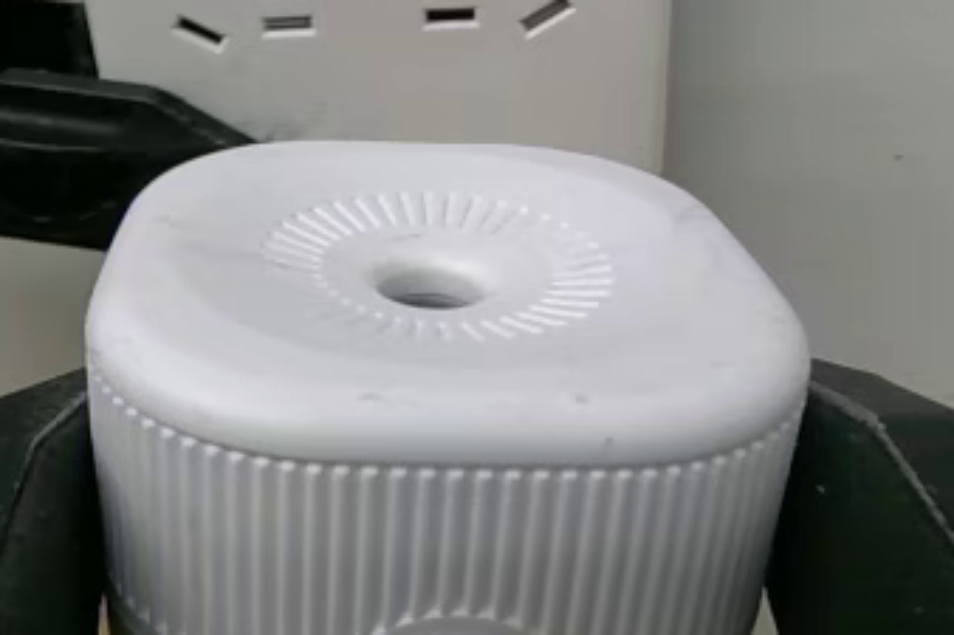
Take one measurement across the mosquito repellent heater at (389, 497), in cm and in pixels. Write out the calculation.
Actual span ≈ 5.0 cm
Edges: (99, 492), (779, 506)
Span in pixels = √((779 − 99)² + (506 − 492)²) = 680 px
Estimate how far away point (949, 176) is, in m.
0.198
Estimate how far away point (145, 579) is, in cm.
8.1
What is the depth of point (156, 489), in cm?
7.7
